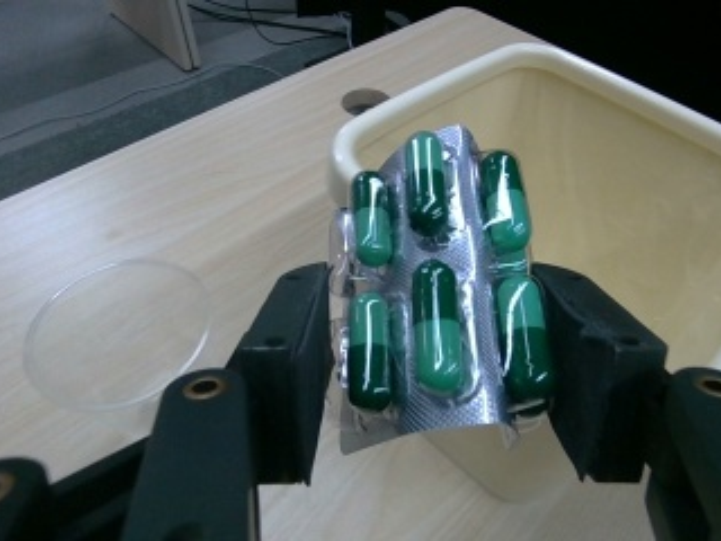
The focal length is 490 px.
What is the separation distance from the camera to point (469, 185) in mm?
99

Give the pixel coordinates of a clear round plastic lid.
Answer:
[118,332]

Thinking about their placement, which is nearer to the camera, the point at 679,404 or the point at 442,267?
the point at 679,404

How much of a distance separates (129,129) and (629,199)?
154.0 cm

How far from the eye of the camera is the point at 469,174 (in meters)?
0.101

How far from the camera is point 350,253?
0.099 meters

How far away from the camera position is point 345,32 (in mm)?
1891

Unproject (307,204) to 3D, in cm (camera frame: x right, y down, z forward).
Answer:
(-4.0, -5.2, 38.4)

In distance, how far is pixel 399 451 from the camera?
0.871ft

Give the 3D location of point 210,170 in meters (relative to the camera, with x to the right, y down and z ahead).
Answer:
(-0.121, -0.082, 0.406)

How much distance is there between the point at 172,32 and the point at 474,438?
1770 mm

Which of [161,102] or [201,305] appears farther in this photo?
[161,102]

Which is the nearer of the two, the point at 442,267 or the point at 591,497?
the point at 442,267

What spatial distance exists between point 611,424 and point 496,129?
234mm

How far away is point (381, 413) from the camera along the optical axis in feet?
0.265

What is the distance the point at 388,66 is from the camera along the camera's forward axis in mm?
515

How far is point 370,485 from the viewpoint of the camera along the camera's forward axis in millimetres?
254

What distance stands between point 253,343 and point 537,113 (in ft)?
0.815
